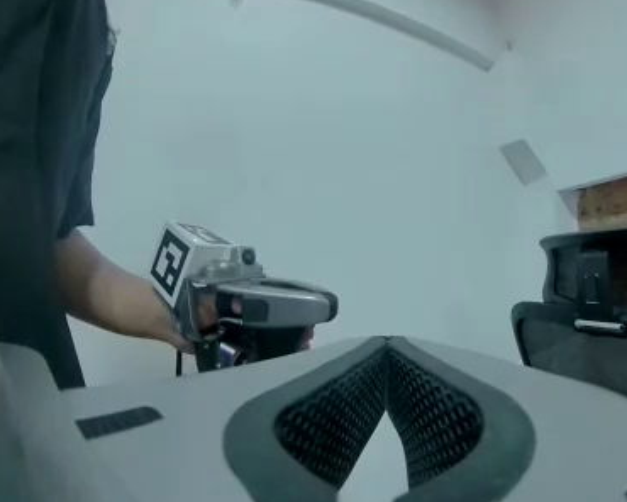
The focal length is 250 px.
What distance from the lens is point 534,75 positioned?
31.63 inches

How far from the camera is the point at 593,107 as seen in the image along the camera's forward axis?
0.548 metres

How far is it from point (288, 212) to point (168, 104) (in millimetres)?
514

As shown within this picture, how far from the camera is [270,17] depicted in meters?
0.769

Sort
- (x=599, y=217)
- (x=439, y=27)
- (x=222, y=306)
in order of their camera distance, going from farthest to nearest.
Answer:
(x=439, y=27), (x=599, y=217), (x=222, y=306)

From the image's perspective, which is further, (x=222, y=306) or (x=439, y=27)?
(x=439, y=27)

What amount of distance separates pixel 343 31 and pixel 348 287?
98.6 centimetres

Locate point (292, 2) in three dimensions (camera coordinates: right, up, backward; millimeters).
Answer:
(-161, 969, -783)

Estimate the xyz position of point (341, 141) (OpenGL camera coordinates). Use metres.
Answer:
(0.080, 0.361, -0.805)

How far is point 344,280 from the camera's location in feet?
2.609

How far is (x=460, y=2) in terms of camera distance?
0.871 meters

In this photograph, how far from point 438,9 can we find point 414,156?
0.886 m

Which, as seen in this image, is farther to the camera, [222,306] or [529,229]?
[529,229]

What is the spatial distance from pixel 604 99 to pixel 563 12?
0.588 meters

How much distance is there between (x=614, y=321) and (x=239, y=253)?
0.559 m

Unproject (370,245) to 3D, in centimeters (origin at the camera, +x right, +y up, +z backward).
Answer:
(17.9, 1.8, -81.1)

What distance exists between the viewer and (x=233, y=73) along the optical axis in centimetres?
75.1

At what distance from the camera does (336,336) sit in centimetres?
78.1

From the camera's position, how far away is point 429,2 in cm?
83.6

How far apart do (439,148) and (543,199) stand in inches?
22.65

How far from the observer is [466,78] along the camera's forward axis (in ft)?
2.984

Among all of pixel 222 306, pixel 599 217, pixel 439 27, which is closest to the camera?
pixel 222 306
